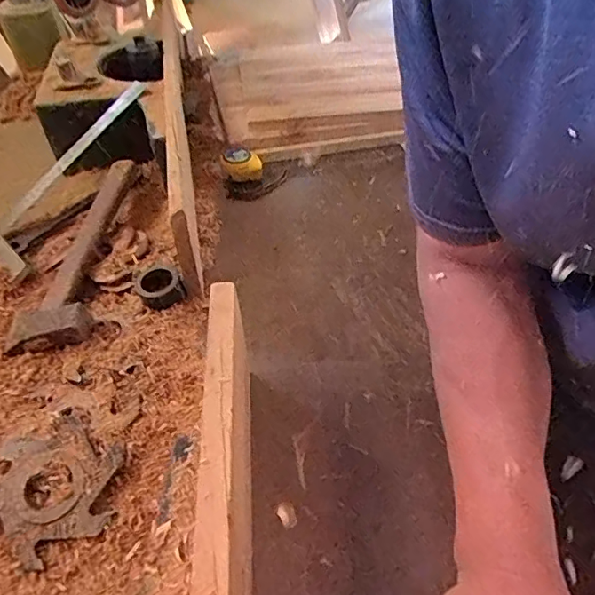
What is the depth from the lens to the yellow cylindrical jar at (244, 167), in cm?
72.3
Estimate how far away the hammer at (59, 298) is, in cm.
58.7
